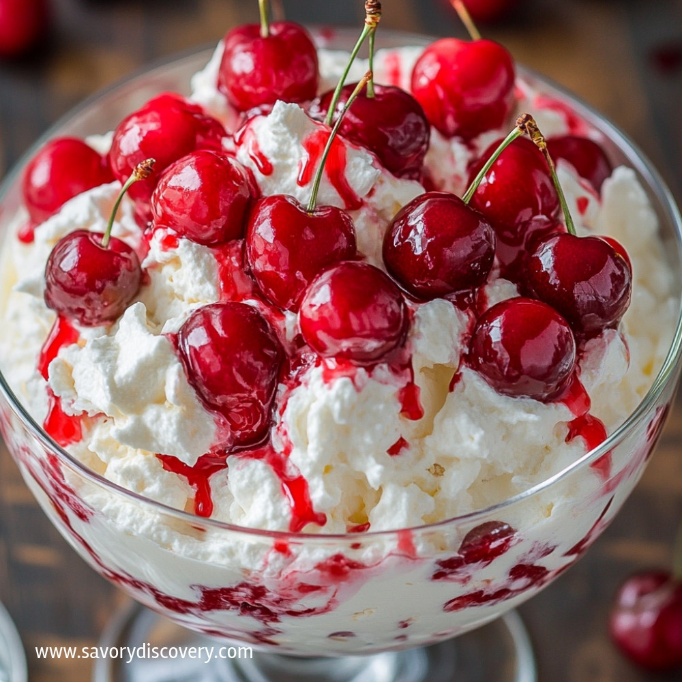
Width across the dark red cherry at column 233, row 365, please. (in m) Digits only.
0.019
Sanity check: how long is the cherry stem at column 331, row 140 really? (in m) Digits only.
0.031
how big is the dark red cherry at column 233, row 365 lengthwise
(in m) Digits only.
0.029
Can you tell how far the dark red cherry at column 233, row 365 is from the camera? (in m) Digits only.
0.299
